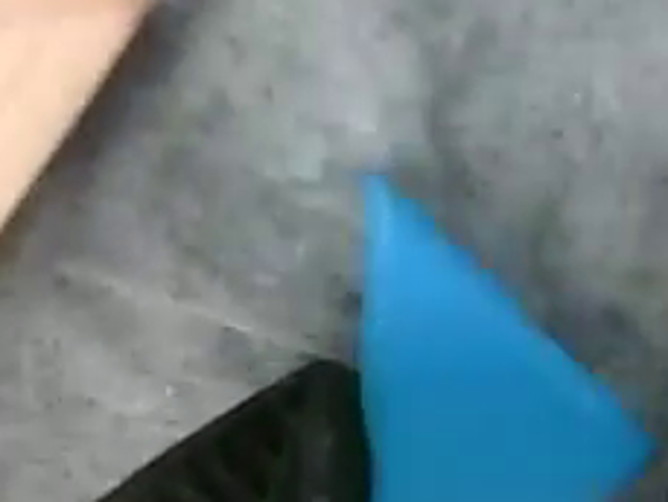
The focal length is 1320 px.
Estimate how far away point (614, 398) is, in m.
0.113
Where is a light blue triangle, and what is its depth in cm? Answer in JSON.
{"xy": [479, 389], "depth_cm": 11.1}
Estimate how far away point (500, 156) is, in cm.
11.1
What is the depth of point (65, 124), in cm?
9.8
